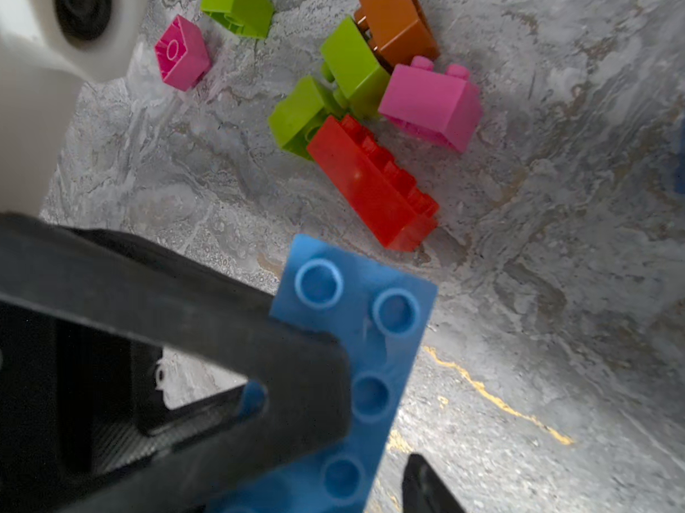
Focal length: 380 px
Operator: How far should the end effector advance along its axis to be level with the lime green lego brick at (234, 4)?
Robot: Around 193 mm forward.
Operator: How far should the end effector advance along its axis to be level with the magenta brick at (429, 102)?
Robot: Around 97 mm forward.
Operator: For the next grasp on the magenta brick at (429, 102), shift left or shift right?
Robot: Right!
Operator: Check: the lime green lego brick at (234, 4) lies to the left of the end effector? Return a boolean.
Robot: true
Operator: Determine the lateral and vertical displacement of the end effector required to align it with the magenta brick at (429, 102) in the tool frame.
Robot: Aligning the claw with the magenta brick at (429, 102) in the gripper's frame takes 46 mm right and 74 mm up.
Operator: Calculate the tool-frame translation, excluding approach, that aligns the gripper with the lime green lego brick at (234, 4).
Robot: It's 46 mm left and 115 mm up in the gripper's frame.
